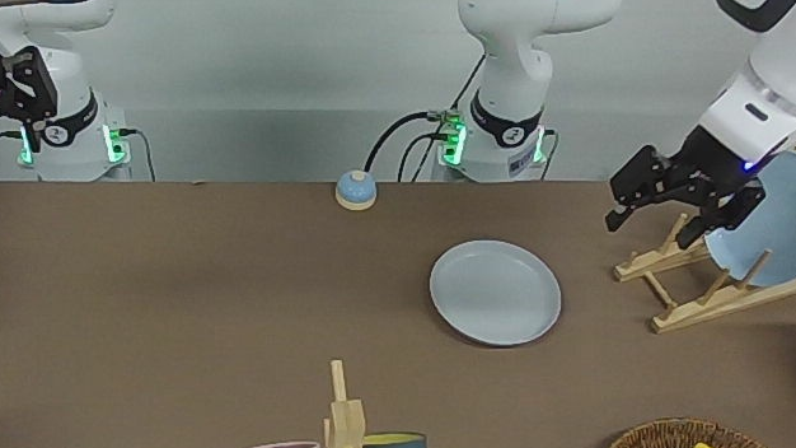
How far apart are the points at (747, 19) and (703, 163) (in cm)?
13.3
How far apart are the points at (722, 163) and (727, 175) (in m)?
0.014
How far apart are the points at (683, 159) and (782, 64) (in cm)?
12.6
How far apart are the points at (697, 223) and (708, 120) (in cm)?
19.5
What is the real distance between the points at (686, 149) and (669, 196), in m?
0.052
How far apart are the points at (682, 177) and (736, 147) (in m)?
0.106
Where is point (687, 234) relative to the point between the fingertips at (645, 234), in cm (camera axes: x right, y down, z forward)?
4.6, 0.0, -0.3
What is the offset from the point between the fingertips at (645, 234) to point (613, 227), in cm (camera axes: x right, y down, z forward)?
-4.5, -0.6, -2.3
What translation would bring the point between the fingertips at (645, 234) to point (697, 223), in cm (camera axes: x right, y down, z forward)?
5.0, -1.1, -1.8
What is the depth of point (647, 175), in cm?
79.6
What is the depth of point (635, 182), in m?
0.805
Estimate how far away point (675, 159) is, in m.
0.799
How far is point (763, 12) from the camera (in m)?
0.686
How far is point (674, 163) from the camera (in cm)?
80.0
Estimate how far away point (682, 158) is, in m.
0.788
